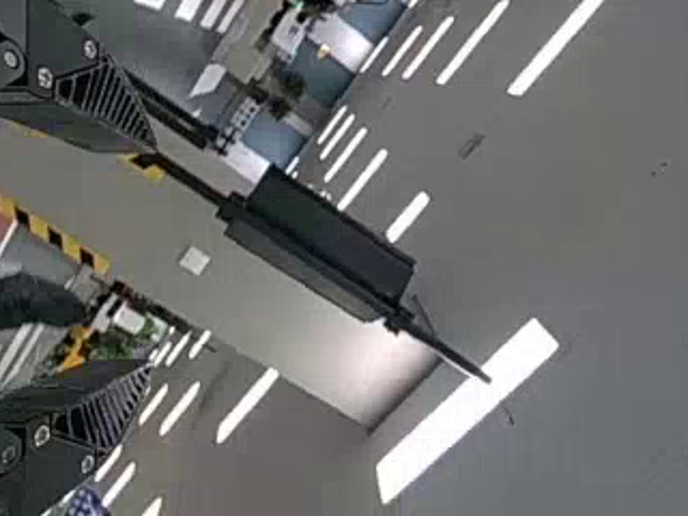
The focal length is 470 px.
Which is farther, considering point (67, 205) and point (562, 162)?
point (562, 162)

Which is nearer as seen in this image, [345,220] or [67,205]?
[345,220]

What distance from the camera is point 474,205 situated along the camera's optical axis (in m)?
3.493

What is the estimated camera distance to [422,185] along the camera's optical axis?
14.887ft

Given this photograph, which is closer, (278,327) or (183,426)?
(278,327)

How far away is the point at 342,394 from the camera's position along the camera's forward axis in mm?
2806

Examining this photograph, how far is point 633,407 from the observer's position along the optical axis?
1.711 meters

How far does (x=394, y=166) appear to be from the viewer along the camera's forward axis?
18.381ft

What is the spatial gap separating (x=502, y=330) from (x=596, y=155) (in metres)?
1.124

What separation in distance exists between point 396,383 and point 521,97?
256.0 cm

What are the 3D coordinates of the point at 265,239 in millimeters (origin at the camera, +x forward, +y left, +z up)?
(1643, 281, 66)

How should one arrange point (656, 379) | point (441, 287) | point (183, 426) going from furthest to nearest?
point (183, 426), point (441, 287), point (656, 379)

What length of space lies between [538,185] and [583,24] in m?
1.655

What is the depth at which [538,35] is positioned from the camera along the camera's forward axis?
427.0 cm

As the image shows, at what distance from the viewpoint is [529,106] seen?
3.655m

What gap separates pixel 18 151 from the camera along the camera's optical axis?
2.096 meters

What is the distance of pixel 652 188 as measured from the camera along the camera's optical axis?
2.221 meters

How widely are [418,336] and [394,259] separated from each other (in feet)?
1.033

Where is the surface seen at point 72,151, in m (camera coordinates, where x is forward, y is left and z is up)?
(2.116, 1.292, 0.507)

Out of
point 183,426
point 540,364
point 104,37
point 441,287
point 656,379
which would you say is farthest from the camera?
point 183,426

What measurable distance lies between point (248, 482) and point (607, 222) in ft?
11.147

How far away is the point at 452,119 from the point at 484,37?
1389 mm

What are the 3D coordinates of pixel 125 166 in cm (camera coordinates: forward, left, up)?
(216.5, 105.0, 44.1)
